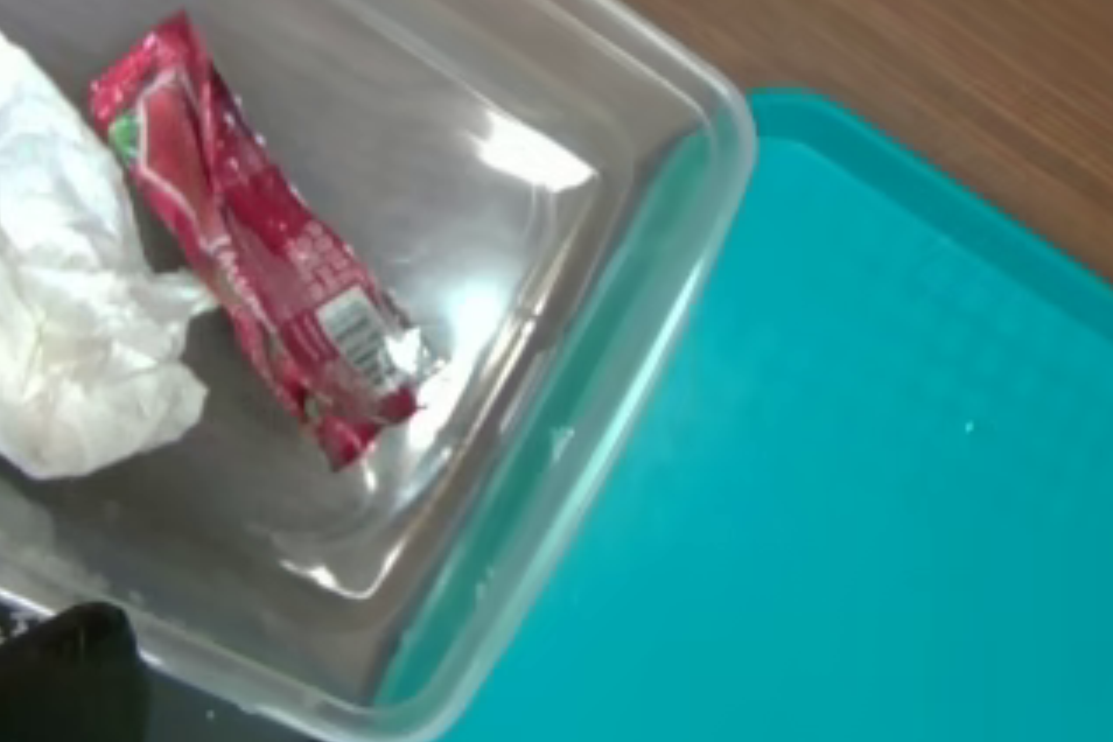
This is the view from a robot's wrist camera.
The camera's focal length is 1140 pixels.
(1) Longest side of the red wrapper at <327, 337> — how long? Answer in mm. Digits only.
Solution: 128
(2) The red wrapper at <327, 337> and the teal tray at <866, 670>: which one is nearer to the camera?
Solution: red wrapper
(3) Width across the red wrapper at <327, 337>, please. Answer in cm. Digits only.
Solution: 3.4
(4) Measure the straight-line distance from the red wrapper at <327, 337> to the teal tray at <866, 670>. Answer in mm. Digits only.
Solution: 225
